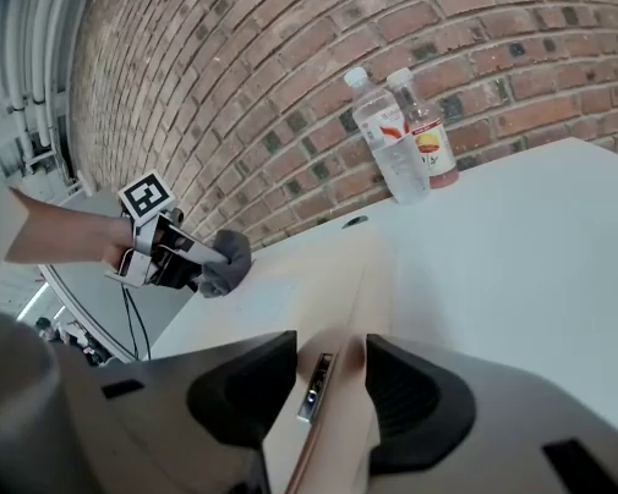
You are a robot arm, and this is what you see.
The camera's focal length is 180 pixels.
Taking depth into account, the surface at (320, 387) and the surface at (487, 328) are 12.7 cm apart.
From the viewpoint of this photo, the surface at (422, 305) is 14.8 cm away.
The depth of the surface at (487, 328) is 9.4 cm.
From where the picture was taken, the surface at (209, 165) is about 49.8 cm away.
